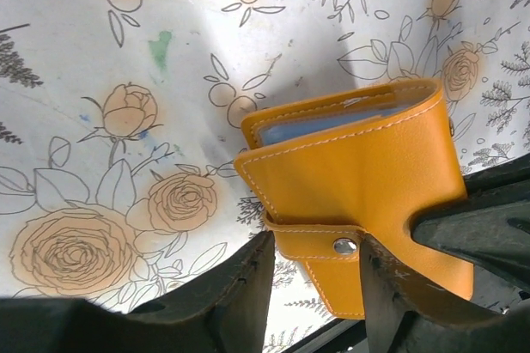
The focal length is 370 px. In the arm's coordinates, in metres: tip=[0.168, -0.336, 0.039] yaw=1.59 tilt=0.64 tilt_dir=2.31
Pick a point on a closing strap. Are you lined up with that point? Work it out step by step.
Closing strap: pixel (311, 240)
Spot straight below the gripper: (315, 240)
Error right in the picture ≈ -0.001 m
Error up in the picture ≈ -0.001 m
Picture right, in the arm's axes = (cos(yaw), sin(yaw)) = (cos(1.59), sin(1.59)) = (-0.019, 1.000)
Picture up, in the arm's axes = (-sin(yaw), cos(yaw)) = (-1.000, -0.019)
Move = error right · picture right + error up · picture up = -0.001 · (-0.019, 1.000) + (-0.001) · (-1.000, -0.019) = (0.001, -0.001) m
Target = tip + move = (0.168, -0.336) + (0.001, -0.001) = (0.169, -0.337) m
Length of the move = √(0.001² + (-0.001)²) = 0.001 m
Lined up (within 0.02 m)? 0.001 < 0.02, so yes
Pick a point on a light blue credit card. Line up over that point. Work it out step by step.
Light blue credit card: pixel (324, 124)
Spot straight below the gripper: (315, 240)
Error right in the picture ≈ 0.003 m
Error up in the picture ≈ 0.047 m
Picture right, in the arm's axes = (cos(yaw), sin(yaw)) = (cos(1.59), sin(1.59)) = (-0.019, 1.000)
Picture up, in the arm's axes = (-sin(yaw), cos(yaw)) = (-1.000, -0.019)
Move = error right · picture right + error up · picture up = 0.003 · (-0.019, 1.000) + 0.047 · (-1.000, -0.019) = (-0.047, 0.002) m
Target = tip + move = (0.168, -0.336) + (-0.047, 0.002) = (0.121, -0.334) m
Length of the move = √((-0.047)² + 0.002²) = 0.047 m
Lined up before the move (within 0.02 m)? 0.047 ≥ 0.02, so no
